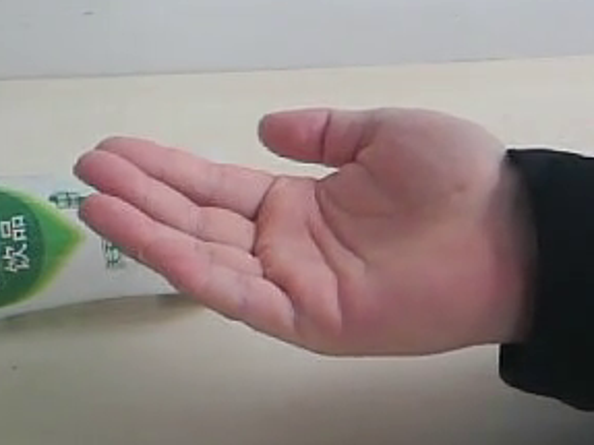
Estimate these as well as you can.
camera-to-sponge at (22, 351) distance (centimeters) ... can't see any sponge
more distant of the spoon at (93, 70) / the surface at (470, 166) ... spoon not found
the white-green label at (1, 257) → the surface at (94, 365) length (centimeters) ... 5.9
